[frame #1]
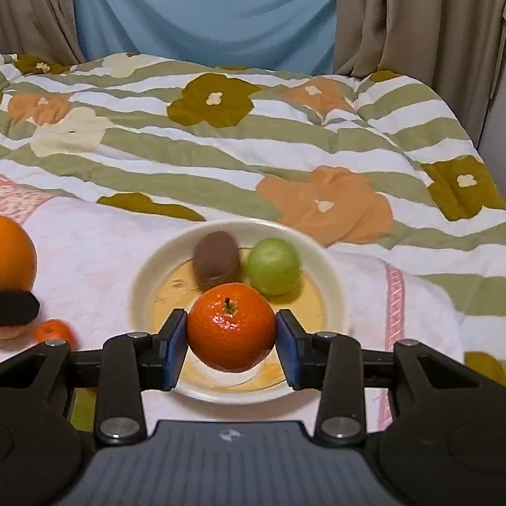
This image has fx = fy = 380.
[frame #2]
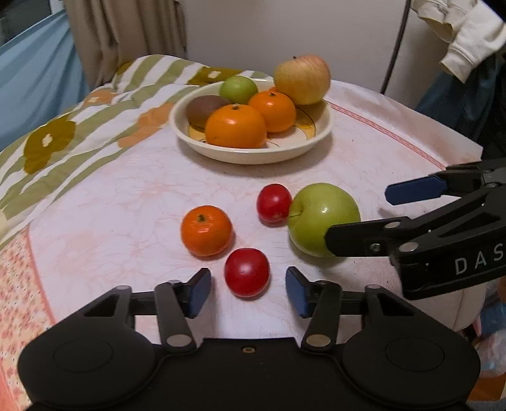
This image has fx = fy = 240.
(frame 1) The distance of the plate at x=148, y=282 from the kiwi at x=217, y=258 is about 70 mm.
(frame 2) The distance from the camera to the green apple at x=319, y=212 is 149 mm.
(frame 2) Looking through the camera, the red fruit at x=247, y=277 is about 147 mm away.
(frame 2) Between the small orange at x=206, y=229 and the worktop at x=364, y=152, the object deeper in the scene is the worktop.
